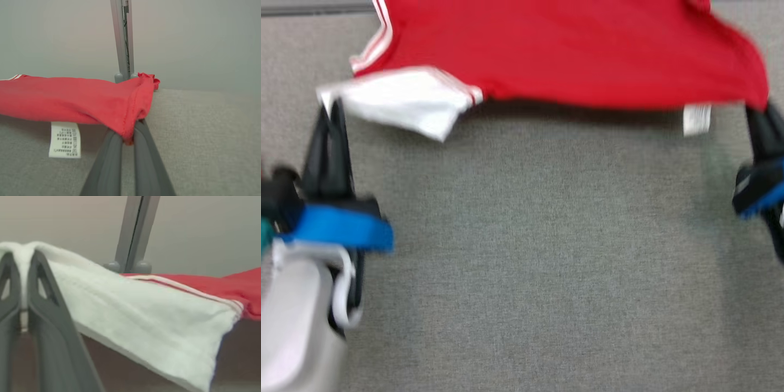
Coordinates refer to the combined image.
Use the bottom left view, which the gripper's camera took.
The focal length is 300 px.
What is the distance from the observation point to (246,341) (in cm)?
32.2

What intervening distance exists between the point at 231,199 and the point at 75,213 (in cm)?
31.9

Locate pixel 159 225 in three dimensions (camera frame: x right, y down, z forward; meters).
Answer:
(0.060, -0.140, 0.644)

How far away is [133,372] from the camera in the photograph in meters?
0.254

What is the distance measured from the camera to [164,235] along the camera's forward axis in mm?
662

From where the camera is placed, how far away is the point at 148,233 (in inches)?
25.52

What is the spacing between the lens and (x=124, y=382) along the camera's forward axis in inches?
9.63

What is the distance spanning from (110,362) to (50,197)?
370 millimetres

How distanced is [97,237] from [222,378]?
0.398 metres

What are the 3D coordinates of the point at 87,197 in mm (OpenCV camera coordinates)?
(-73, -180, 547)

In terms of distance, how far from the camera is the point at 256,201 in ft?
2.243

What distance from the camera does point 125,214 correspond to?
600mm

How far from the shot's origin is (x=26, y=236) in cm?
54.4

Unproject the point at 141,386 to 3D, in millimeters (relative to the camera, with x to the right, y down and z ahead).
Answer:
(6, 67, 244)

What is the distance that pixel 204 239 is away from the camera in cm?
70.0
